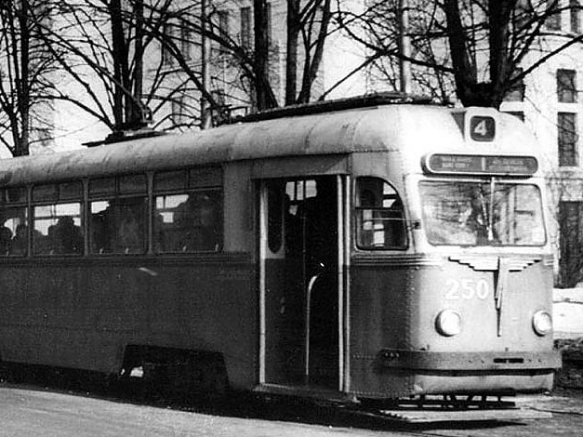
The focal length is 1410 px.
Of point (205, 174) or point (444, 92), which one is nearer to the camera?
point (205, 174)

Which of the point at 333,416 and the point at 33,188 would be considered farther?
the point at 33,188

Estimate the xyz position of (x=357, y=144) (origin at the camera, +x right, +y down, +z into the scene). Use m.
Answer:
(0.65, -0.73, 13.94)

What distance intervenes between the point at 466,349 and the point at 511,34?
6.55 meters

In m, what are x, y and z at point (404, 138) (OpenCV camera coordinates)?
(1.09, -0.78, 13.71)

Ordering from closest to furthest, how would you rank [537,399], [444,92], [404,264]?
1. [404,264]
2. [537,399]
3. [444,92]

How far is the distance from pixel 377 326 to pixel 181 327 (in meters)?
3.02

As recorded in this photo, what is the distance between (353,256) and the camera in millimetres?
13911

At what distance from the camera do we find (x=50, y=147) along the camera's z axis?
178ft

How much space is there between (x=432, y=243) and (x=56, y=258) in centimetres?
648

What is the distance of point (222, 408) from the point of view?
51.7ft

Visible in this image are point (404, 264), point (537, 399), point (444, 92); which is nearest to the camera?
point (404, 264)

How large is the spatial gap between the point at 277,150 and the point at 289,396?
2845 mm

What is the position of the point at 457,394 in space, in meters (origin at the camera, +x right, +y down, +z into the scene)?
(1.58, 1.69, 13.50)

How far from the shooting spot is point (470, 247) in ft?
45.0

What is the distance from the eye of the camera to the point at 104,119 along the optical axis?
81.4 feet

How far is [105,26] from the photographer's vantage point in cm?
4255

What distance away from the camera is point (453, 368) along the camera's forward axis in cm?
1330

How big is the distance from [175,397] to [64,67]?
9.44 metres

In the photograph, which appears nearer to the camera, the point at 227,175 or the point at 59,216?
the point at 227,175

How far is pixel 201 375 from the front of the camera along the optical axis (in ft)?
51.7

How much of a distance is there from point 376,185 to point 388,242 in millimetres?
581

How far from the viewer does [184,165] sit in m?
16.0
